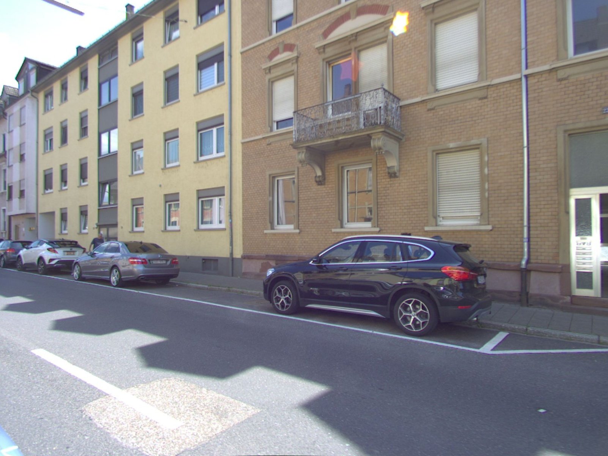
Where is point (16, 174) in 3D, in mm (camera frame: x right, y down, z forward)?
(-21849, -3914, 27449)

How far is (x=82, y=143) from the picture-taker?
21785 millimetres

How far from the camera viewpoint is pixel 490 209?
8989 millimetres

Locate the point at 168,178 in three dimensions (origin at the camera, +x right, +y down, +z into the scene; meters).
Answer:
(-6.04, -2.17, 16.54)

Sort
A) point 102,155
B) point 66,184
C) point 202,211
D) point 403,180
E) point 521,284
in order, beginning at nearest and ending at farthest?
point 521,284 < point 403,180 < point 202,211 < point 102,155 < point 66,184

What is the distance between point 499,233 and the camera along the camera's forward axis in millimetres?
8922

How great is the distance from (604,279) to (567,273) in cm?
63

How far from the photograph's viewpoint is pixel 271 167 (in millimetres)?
12939

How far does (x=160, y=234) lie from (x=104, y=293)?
21.6 ft

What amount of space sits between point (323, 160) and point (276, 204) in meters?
2.44

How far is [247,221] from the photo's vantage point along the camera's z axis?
13648mm

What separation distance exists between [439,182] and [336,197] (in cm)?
291

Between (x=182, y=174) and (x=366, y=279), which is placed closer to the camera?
(x=366, y=279)

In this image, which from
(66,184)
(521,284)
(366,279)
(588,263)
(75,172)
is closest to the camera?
(366,279)

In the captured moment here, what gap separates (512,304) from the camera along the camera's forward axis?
339 inches

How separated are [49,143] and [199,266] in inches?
728

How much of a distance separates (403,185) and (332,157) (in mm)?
2409

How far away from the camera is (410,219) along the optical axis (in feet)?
33.1

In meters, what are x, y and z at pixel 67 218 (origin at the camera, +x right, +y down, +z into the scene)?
(-14.85, -0.59, 22.89)

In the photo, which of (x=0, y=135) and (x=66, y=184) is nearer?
(x=66, y=184)

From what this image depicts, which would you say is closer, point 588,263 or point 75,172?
point 588,263

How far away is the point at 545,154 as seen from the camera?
8307 millimetres

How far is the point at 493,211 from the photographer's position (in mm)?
8984
